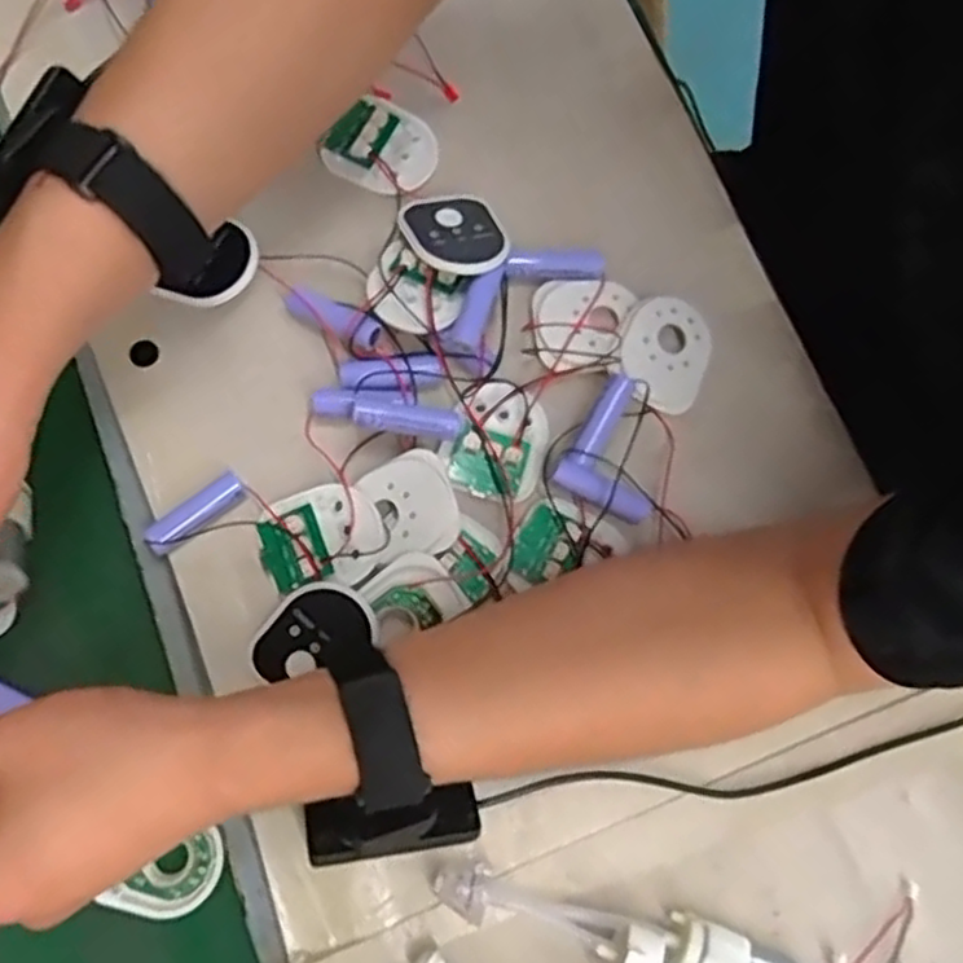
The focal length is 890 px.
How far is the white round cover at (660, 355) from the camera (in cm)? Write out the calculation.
Opposite edges: (666, 296), (667, 415)
Actual size ≈ 5.8 cm
Size in pixels = sqrt((667 - 666)^2 + (415 - 296)^2) = 119 px
Depth = focal length * actual size / size in pixels = 890 * 5.8 / 119 = 43.4 cm
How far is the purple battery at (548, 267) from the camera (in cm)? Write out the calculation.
Opposite edges: (503, 266), (604, 264)
Actual size ≈ 5.0 cm
Size in pixels = sqrt((604 - 503)^2 + (266 - 264)^2) = 101 px
Depth = focal length * actual size / size in pixels = 890 * 5.0 / 101 = 44.1 cm
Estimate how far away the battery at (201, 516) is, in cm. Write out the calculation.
Opposite edges: (148, 547), (241, 481)
Actual size ≈ 5.3 cm
Size in pixels = sqrt((241 - 148)^2 + (547 - 481)^2) = 114 px
Depth = focal length * actual size / size in pixels = 890 * 5.3 / 114 = 41.4 cm
